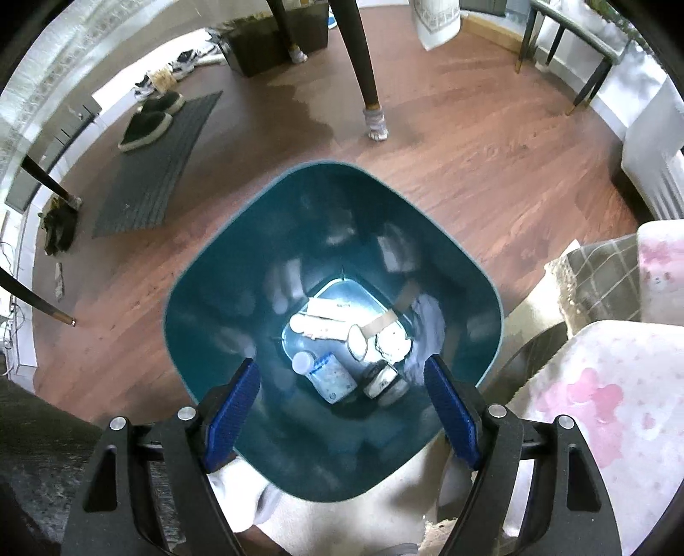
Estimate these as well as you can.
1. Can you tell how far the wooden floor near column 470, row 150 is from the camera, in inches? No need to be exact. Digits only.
21
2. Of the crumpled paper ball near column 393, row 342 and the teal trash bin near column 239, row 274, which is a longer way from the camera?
crumpled paper ball
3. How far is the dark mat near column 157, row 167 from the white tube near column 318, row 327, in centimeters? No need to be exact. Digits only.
71
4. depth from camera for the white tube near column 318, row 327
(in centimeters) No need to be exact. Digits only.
45
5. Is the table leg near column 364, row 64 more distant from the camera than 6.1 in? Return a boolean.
true
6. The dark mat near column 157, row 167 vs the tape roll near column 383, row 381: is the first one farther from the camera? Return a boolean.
true
